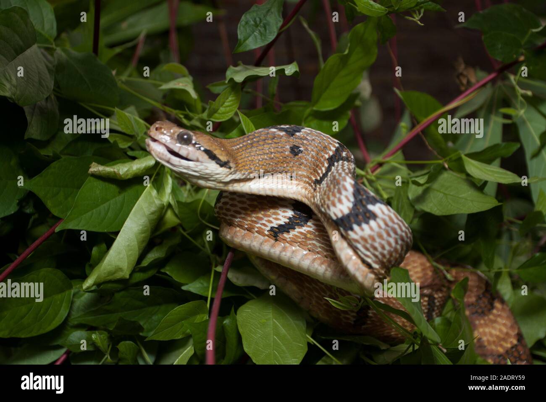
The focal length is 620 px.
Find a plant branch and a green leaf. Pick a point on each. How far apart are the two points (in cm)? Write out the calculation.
Plant branch: at (440, 111), depth ≈ 22.7 cm
Green leaf: at (132, 236), depth ≈ 18.8 cm
Difference across the image ≈ 11.4 cm
Depth difference = 22.7 - 18.8 = 3.9 cm
Total distance = √(difference across the image² + depth difference²) = √(11.4² + 3.9²) = 12.0 cm
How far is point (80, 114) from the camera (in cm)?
21.6
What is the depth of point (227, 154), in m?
0.176
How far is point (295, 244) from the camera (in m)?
0.187
